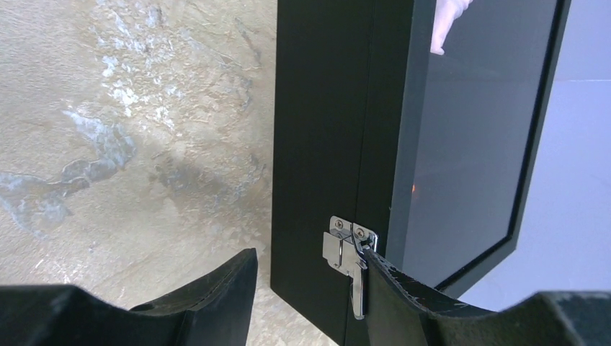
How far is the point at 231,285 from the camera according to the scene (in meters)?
0.09

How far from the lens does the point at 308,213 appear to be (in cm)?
19.1

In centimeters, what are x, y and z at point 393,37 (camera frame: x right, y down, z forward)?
(3.6, -6.1, 13.5)

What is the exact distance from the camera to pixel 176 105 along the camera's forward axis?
0.539 ft

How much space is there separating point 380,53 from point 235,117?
3.64 inches

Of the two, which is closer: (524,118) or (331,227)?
(331,227)

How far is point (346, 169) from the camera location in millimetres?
163

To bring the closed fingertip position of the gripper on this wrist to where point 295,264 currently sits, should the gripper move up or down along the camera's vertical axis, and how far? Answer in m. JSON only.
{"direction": "down", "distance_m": 0.022}

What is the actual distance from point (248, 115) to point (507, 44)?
224 mm

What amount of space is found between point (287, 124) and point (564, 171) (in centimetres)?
42.1

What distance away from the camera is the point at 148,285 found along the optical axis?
17.7 centimetres

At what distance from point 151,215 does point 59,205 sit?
0.04m

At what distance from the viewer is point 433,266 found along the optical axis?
231mm

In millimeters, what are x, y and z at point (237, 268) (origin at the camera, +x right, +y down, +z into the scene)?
(-25, 31, 107)

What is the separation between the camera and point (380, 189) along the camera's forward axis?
0.15 m

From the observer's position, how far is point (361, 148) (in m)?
0.15

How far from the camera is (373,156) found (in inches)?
5.90

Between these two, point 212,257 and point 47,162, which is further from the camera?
point 212,257

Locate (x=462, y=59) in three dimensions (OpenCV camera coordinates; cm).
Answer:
(11.6, -9.0, 23.8)

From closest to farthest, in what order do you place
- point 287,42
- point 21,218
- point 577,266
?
1. point 21,218
2. point 287,42
3. point 577,266

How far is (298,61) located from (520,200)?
0.27m

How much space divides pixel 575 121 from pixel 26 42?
589 millimetres

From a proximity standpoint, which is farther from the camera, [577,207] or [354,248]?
[577,207]

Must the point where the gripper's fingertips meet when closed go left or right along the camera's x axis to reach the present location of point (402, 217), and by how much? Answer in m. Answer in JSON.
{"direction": "right", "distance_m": 0.047}

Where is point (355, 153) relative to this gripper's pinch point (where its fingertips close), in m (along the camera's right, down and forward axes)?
(0.025, -0.048, 0.012)

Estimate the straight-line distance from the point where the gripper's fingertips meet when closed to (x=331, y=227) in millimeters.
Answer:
34

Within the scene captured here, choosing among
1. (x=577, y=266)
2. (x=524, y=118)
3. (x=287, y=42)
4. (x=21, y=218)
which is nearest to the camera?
(x=21, y=218)
